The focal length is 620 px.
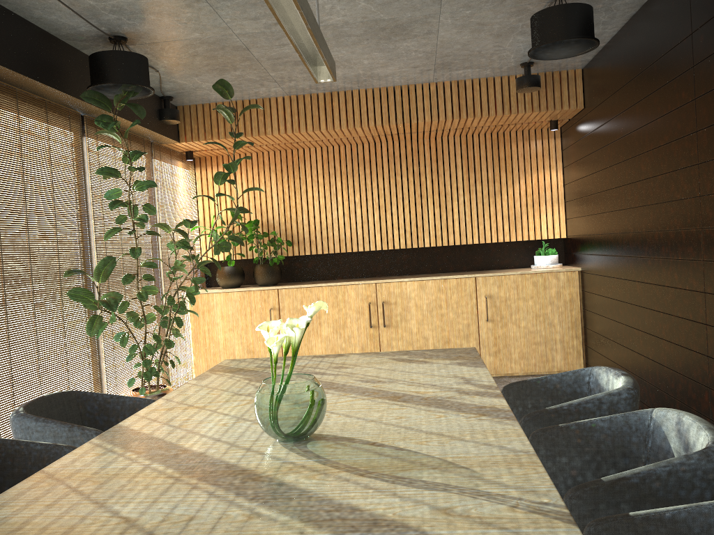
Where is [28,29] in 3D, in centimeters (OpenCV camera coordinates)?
(-239, -173, 451)

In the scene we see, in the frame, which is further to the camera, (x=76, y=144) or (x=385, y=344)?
(x=385, y=344)

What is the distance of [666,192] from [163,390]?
4.79m

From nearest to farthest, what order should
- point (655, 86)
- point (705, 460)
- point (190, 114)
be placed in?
point (705, 460) < point (655, 86) < point (190, 114)

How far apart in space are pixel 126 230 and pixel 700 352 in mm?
5280

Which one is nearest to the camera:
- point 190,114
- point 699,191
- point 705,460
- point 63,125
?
point 705,460

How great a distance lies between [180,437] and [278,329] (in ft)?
2.11

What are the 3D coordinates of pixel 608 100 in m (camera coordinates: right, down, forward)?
(2.44, -1.62, 6.01)

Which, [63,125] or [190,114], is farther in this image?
[190,114]

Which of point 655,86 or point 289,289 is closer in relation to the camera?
point 655,86

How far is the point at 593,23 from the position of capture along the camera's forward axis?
14.8ft

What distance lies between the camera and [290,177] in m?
8.32

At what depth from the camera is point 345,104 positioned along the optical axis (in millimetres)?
7123

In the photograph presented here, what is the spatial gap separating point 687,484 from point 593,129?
5.18 metres

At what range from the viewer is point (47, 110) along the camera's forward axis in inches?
201

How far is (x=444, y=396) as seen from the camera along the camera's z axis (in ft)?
9.92

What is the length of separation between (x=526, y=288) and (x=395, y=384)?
4536 millimetres

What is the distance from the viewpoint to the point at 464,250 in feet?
27.3

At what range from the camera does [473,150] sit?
8.27m

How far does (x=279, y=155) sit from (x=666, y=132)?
16.4 ft

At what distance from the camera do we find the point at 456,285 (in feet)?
24.8

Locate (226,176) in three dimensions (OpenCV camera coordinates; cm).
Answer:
(-121, -85, 576)

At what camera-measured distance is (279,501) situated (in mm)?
1867
